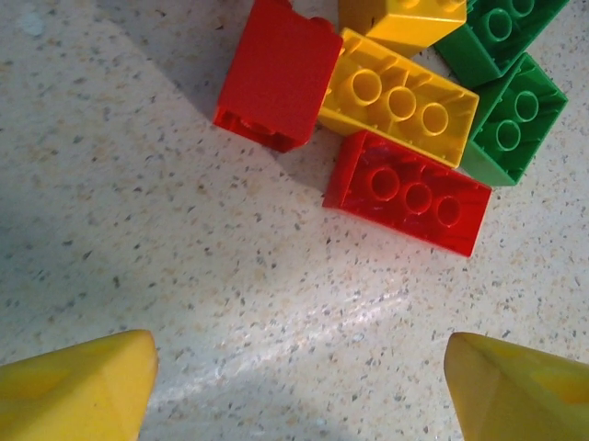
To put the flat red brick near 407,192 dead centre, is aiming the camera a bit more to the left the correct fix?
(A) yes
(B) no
(B)
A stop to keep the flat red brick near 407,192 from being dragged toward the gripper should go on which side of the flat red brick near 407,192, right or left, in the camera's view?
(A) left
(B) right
(A)
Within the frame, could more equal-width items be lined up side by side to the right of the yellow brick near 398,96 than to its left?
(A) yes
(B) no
(B)
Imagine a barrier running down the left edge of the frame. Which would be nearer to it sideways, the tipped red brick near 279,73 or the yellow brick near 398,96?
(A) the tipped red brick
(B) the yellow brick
(A)
